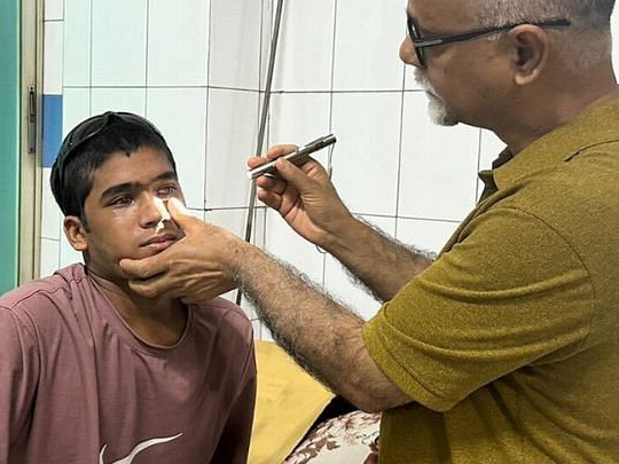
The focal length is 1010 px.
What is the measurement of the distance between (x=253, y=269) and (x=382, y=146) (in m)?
1.37

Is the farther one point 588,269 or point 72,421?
point 72,421

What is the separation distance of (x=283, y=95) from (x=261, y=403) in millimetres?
874

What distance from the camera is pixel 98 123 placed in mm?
1476

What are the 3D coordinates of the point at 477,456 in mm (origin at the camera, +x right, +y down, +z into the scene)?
(201, 270, 1231)

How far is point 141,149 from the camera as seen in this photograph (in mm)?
1462

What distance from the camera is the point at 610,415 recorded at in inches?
47.6

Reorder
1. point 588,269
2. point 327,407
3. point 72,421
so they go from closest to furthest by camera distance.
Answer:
point 588,269 < point 72,421 < point 327,407

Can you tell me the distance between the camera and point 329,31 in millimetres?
2712

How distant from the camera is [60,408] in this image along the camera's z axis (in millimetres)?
1373

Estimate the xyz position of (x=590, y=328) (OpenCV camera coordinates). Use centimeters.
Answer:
(31, 11, 115)

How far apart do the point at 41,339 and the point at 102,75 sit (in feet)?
5.31

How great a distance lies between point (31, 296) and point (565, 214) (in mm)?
723

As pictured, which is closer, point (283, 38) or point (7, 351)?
point (7, 351)

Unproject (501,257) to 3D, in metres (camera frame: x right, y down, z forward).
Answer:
(0.21, 0.03, 1.13)

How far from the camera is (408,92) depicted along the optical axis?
101 inches

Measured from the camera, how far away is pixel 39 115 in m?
3.00

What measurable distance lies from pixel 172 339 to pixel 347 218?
324 mm

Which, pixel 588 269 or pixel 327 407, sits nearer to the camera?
pixel 588 269

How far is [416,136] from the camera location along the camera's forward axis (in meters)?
2.55

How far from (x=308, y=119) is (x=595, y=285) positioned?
1715 mm

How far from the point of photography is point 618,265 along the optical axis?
3.73 ft

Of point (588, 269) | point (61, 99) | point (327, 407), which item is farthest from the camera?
point (61, 99)
